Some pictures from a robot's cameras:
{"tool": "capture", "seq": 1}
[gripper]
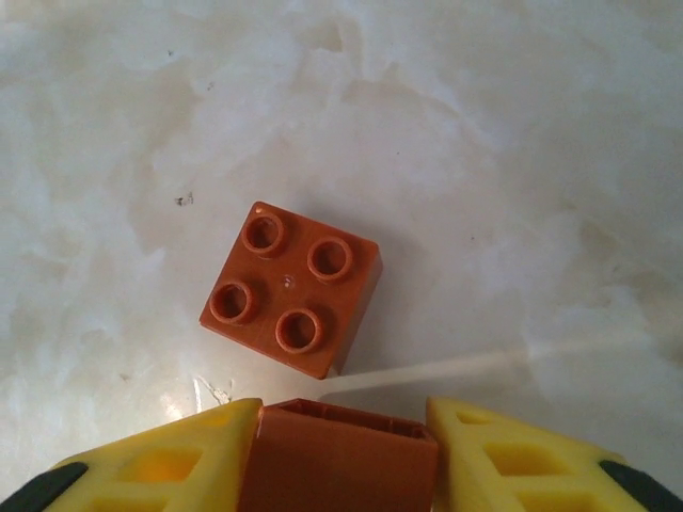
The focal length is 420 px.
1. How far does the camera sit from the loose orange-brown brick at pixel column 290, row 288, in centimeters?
Roughly 9.1 centimeters from the viewpoint.
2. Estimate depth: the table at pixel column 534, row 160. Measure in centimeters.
I'd say 11.0 centimeters.
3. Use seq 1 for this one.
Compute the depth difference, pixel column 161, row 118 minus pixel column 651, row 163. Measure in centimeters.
Around 2.7 centimeters deeper.
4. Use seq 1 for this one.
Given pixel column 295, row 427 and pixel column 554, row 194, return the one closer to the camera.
Pixel column 295, row 427 is nearer.
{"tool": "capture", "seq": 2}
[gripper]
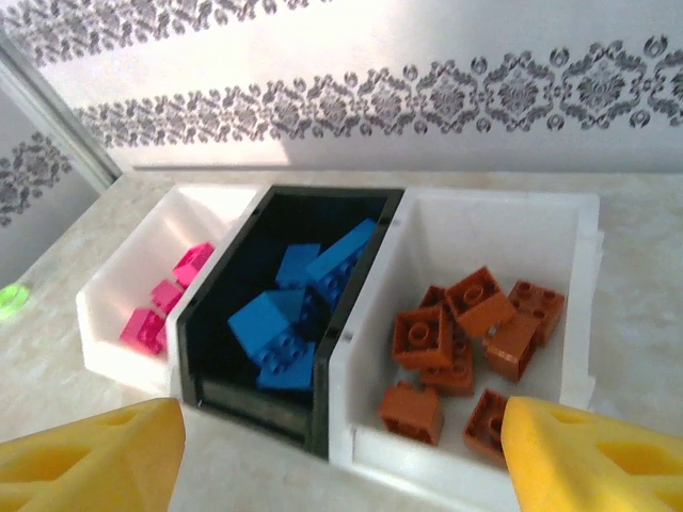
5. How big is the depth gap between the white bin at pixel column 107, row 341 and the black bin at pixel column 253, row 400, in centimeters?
That's about 8.9 centimeters.
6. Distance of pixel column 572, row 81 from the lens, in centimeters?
32.4 centimeters from the camera.
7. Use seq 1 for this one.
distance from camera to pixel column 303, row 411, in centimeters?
I'd say 8.9 centimeters.
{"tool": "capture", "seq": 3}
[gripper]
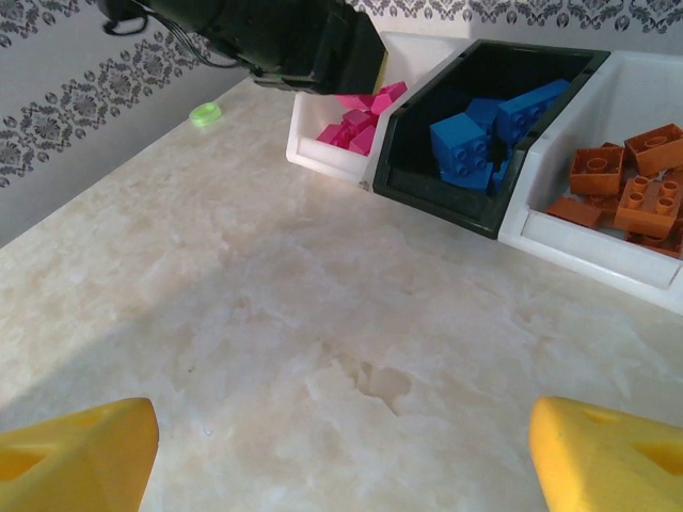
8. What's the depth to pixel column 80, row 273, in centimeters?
The depth is 45.5 centimeters.
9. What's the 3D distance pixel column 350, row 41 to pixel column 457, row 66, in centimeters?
They're about 13.9 centimeters apart.
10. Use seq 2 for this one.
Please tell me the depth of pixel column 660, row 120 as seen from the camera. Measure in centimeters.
Somewhere near 31.9 centimeters.
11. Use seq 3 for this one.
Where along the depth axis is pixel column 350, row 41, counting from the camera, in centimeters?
It's roughly 29.1 centimeters from the lens.
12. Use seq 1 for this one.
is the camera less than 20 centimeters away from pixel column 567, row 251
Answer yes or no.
Yes.
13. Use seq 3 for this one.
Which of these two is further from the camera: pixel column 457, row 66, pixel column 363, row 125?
Pixel column 363, row 125 is the farther one.
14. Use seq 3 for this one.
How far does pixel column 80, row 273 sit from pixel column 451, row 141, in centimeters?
~40.7 centimeters
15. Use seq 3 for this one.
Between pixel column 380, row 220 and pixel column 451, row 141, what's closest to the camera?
It looks like pixel column 451, row 141 is nearer.
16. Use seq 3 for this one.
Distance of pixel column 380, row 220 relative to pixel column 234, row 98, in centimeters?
Just about 39.0 centimeters.
